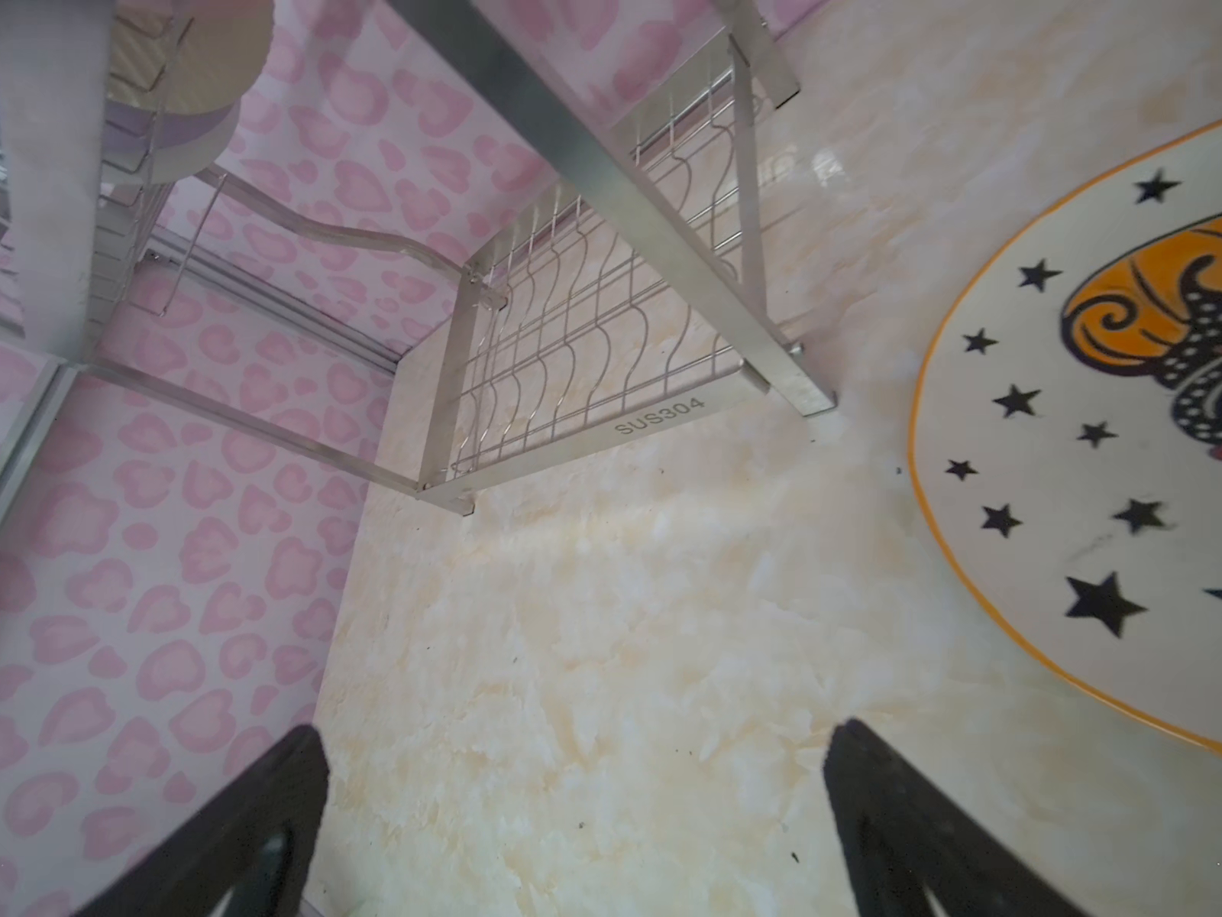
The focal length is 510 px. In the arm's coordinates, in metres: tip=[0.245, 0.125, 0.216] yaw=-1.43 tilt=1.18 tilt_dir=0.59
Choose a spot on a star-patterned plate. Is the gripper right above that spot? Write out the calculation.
Star-patterned plate: at (1112, 409)
Where the gripper would land: (924, 761)
Error right in the image ≈ 0.105 m
Error up in the image ≈ 0.114 m
Image right, in the arm's axes = (cos(yaw), sin(yaw)) = (cos(-1.43), sin(-1.43)) = (0.140, -0.990)
Image up, in the arm's axes = (-sin(yaw), cos(yaw)) = (0.990, 0.140)
Move = error right · image right + error up · image up = 0.105 · (0.140, -0.990) + 0.114 · (0.990, 0.140) = (0.128, -0.088) m
New position = tip + move = (0.245, 0.125) + (0.128, -0.088) = (0.373, 0.037) m
Length of the move = √(0.128² + (-0.088)²) = 0.155 m
Lined up (within 0.02 m)? 0.155 ≥ 0.02, so no
